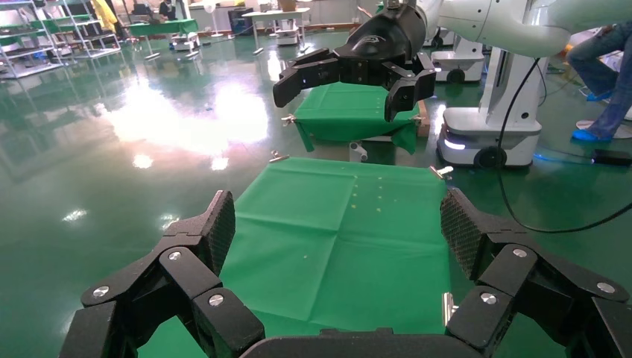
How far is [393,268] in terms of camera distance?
0.71m

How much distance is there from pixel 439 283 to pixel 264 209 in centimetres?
46.0

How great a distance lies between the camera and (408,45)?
338 mm

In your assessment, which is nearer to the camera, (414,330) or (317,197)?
(414,330)

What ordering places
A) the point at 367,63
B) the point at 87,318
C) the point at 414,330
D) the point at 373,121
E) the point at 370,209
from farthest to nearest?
1. the point at 373,121
2. the point at 370,209
3. the point at 414,330
4. the point at 367,63
5. the point at 87,318

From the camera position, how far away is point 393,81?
30.0 centimetres

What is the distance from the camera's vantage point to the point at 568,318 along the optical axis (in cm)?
9.6

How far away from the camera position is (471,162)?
200.0 cm

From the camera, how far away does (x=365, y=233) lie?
31.64 inches

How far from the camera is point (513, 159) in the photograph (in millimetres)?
1957

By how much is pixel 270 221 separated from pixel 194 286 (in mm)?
744

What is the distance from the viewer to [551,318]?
99 millimetres

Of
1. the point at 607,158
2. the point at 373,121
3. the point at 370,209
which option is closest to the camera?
the point at 370,209

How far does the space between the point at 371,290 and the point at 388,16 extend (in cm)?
51.2

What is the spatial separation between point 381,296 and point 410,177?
0.47 m

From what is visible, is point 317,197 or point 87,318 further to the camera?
point 317,197

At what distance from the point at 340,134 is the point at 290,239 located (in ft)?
2.63

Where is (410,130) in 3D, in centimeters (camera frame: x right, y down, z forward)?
(41.5, -23.1, 143.9)

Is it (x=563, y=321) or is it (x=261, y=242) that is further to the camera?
(x=261, y=242)

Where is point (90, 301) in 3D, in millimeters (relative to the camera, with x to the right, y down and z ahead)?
(-62, 33, 88)

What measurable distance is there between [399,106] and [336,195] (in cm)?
66.2

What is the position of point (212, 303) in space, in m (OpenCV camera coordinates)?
(-0.028, 0.032, 0.087)

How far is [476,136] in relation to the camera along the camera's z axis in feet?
6.27
